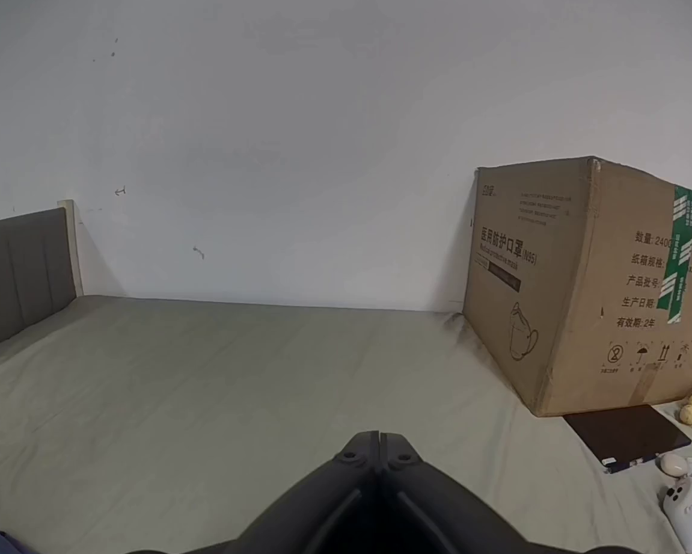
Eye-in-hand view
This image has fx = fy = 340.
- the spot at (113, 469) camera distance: 0.39 m
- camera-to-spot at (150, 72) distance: 0.97 m
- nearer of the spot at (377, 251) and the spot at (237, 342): the spot at (237, 342)
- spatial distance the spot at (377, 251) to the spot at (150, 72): 1.05 m
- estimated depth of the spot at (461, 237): 1.09 m
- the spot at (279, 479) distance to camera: 0.43 m
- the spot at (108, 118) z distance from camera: 1.01 m
